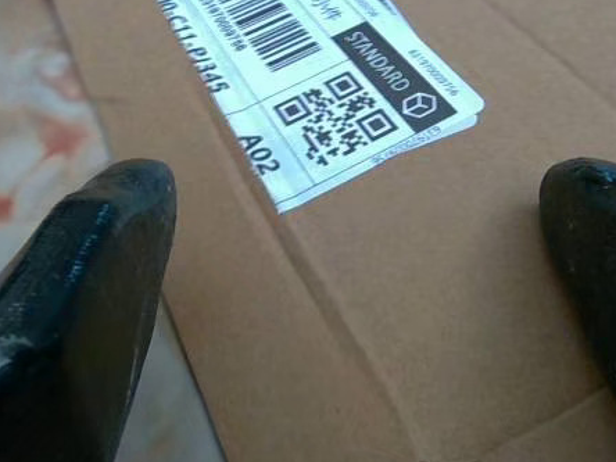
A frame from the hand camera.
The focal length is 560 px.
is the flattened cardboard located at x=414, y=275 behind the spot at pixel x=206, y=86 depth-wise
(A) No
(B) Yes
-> (A)
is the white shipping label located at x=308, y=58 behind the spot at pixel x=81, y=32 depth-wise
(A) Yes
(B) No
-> (B)
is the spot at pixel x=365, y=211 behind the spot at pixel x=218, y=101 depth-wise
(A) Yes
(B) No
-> (B)
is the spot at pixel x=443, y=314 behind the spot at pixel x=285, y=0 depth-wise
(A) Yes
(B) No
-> (B)
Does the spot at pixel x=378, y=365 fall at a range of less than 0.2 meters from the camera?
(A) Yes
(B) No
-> (A)
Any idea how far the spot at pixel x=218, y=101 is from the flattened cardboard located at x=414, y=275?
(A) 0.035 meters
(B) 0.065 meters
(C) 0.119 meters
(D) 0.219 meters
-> (B)
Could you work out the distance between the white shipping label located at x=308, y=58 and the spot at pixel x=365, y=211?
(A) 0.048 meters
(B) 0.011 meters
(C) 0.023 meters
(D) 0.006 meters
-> (A)
